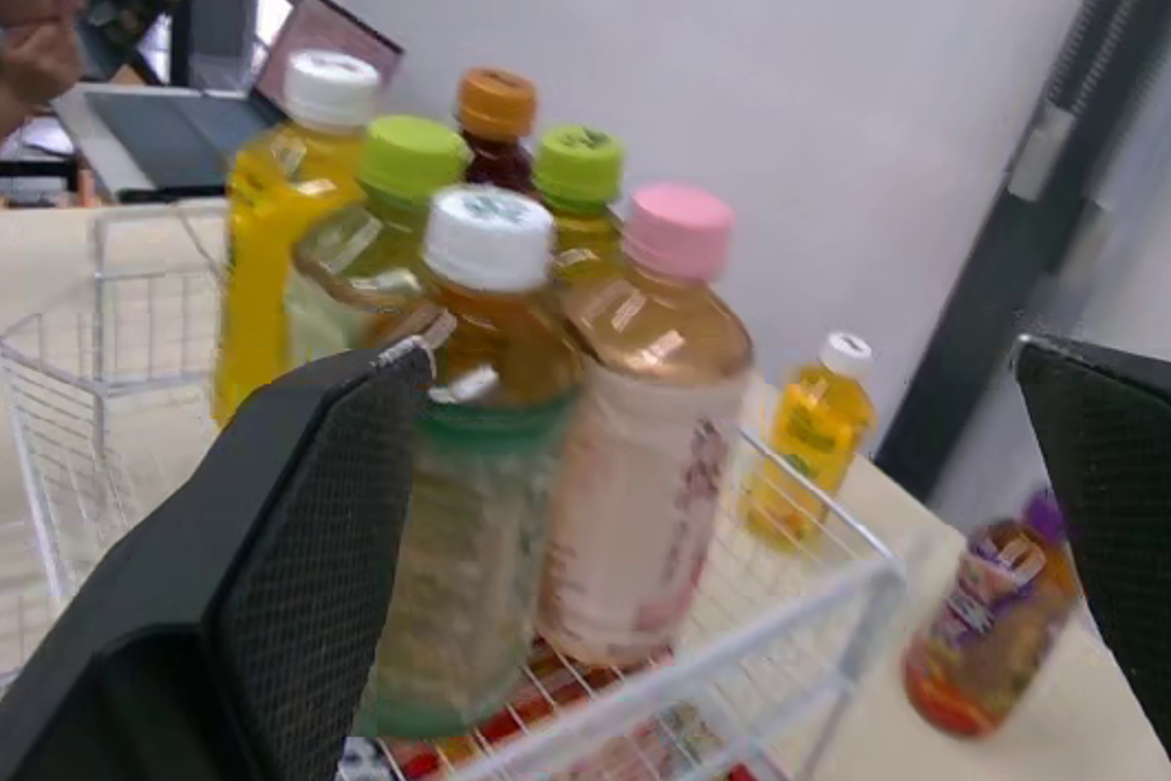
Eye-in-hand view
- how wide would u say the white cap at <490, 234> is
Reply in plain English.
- To grasp the white cap at <490, 234>, the gripper must open about 1.2 inches.
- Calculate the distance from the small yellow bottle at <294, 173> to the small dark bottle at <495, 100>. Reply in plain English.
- The real-world distance between the small yellow bottle at <294, 173> and the small dark bottle at <495, 100> is approximately 3.1 inches.
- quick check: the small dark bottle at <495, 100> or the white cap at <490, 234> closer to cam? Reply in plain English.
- Looking at the small dark bottle at <495, 100> and the white cap at <490, 234>, the camera sits closer to the white cap.
